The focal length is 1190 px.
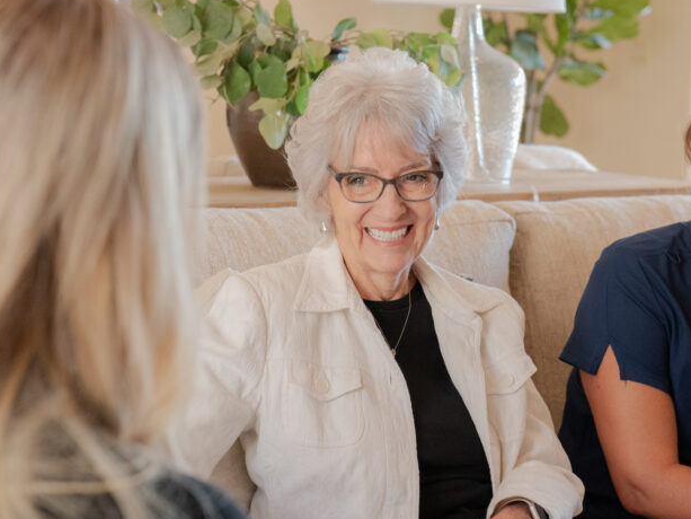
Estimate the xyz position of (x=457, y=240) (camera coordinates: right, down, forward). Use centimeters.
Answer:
(19, -3, 204)

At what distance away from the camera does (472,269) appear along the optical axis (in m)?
2.03

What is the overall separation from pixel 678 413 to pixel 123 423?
4.10 ft

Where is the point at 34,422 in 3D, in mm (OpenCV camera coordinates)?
(-186, 98, 729)

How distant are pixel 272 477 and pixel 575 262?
0.83m

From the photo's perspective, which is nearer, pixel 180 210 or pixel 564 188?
pixel 180 210

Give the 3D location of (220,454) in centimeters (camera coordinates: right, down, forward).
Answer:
(-16, 25, 157)

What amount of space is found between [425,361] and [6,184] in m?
1.05

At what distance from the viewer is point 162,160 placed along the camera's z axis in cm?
77

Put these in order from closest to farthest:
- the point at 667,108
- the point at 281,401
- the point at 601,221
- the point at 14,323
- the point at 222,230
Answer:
the point at 14,323, the point at 281,401, the point at 222,230, the point at 601,221, the point at 667,108

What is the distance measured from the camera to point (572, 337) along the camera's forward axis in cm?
188

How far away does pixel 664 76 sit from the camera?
445 cm

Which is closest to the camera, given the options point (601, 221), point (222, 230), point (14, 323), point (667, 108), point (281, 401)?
point (14, 323)

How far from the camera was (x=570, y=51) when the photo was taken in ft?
15.2

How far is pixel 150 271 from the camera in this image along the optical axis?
769 mm

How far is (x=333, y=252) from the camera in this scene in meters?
1.72

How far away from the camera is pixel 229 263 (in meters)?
1.86

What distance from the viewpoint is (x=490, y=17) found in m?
4.68

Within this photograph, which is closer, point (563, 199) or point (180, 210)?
point (180, 210)

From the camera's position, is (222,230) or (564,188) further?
(564,188)

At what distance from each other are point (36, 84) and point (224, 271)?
0.94 m

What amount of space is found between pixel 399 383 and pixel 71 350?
94 cm

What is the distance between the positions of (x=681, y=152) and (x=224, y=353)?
126 inches
